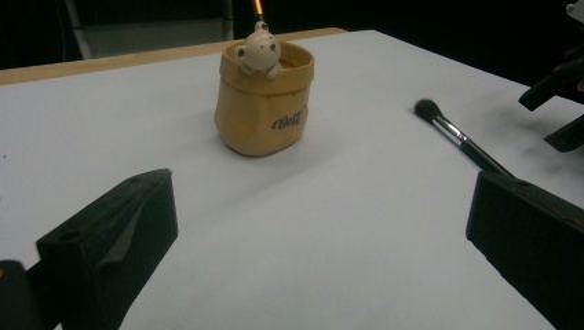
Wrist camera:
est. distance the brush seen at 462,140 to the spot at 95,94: 15.2 inches
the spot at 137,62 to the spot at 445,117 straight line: 16.9 inches
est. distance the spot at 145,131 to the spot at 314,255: 7.6 inches
